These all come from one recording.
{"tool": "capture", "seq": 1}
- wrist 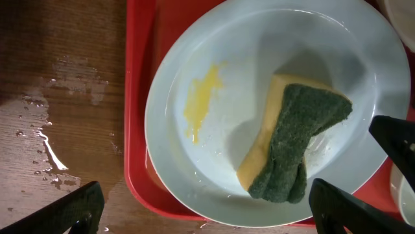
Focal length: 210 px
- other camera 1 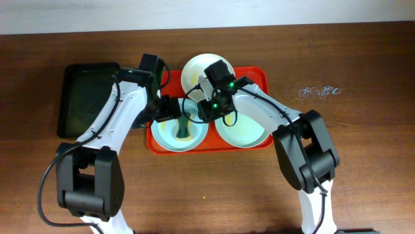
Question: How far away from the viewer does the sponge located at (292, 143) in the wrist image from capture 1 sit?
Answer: 0.145 metres.

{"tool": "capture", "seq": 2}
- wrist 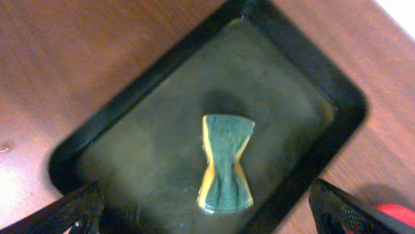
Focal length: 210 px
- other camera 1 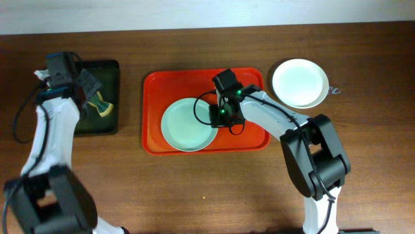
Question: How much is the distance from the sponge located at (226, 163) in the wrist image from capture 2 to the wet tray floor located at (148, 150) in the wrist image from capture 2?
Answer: 0.083 metres.

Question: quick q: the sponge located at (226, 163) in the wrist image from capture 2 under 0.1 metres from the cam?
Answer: No.

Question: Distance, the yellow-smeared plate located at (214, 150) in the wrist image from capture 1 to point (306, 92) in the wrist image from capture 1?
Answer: 0.086 metres.

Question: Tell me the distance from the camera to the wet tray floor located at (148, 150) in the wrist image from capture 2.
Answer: 0.223 metres.

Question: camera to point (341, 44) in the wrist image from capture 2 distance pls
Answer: 0.280 metres.

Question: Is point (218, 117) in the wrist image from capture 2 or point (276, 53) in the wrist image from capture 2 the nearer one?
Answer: Point (218, 117) in the wrist image from capture 2.

